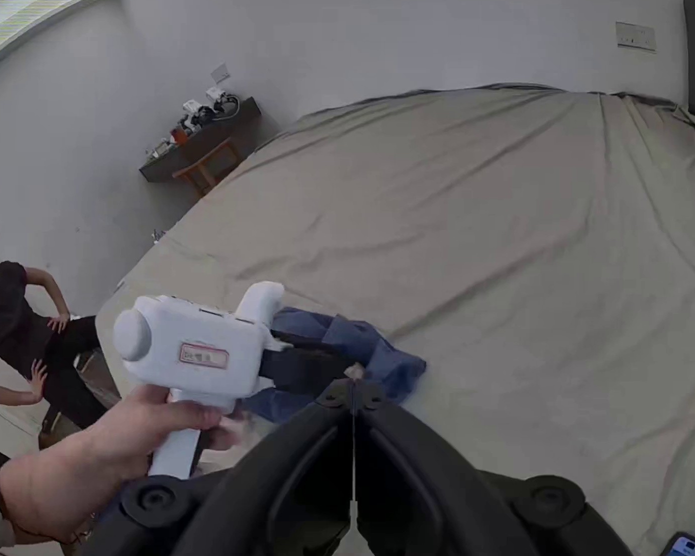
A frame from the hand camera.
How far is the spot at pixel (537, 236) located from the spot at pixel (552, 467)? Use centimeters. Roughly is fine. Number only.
33
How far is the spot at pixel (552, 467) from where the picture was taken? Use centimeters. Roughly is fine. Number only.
20
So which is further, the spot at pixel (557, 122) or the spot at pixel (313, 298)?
spot at pixel (557, 122)
